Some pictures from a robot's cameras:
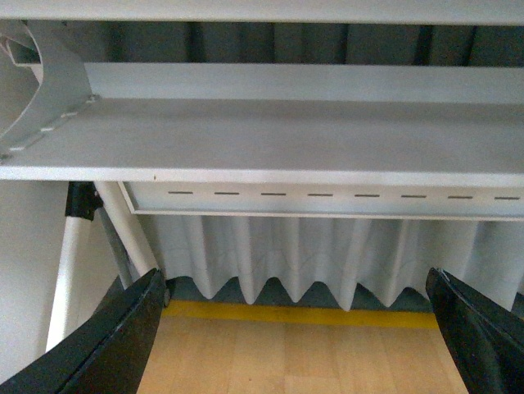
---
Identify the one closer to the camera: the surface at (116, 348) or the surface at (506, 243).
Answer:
The surface at (116, 348).
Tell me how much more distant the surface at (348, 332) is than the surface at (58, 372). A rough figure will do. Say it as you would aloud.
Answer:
Twenty-eight inches.
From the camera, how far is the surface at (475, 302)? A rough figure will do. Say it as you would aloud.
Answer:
Three inches.
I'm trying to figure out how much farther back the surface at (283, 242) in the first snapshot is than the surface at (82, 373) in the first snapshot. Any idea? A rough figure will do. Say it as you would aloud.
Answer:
Twenty-seven inches.
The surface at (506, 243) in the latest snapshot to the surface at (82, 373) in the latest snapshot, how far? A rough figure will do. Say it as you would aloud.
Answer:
Thirty-four inches.
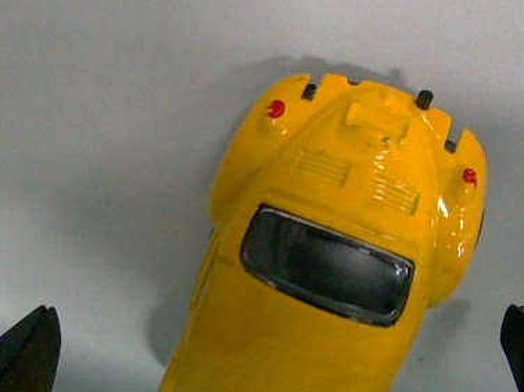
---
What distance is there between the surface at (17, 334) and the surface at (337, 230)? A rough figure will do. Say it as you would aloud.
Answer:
Two inches.
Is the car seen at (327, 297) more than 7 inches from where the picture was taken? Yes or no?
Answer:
No.
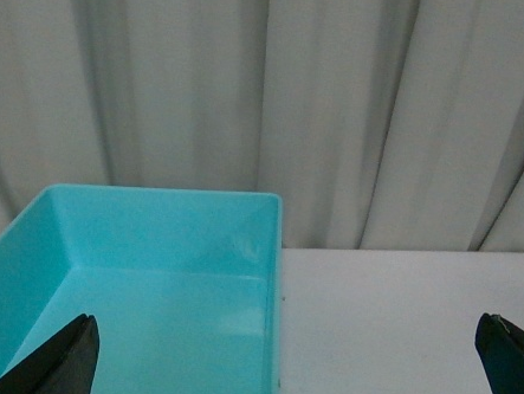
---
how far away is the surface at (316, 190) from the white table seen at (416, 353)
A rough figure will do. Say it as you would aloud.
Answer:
Eight inches.
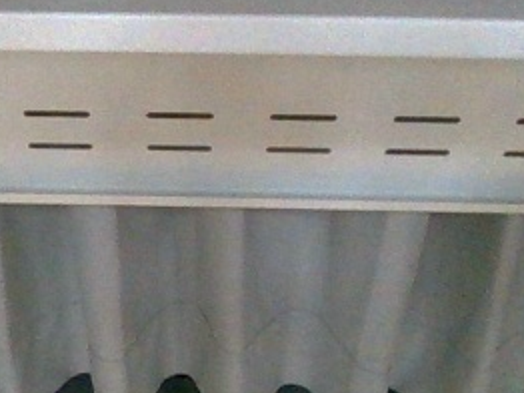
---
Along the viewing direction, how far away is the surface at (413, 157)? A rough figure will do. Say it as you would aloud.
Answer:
Twenty-four inches.
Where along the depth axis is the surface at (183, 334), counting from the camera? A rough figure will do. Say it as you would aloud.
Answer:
Thirty inches.
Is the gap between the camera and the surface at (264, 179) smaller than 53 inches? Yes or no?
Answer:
Yes.
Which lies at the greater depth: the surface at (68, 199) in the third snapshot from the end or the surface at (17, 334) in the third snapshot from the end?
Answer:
The surface at (68, 199) in the third snapshot from the end.
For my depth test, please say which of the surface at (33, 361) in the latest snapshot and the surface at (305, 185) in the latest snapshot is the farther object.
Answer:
The surface at (33, 361) in the latest snapshot.
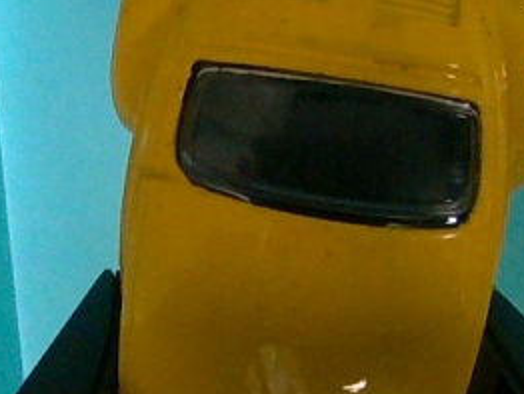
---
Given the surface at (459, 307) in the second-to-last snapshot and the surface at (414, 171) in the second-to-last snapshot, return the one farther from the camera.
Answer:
The surface at (459, 307) in the second-to-last snapshot.
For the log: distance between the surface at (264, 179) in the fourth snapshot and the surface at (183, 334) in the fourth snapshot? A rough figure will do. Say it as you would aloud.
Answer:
Eight inches.
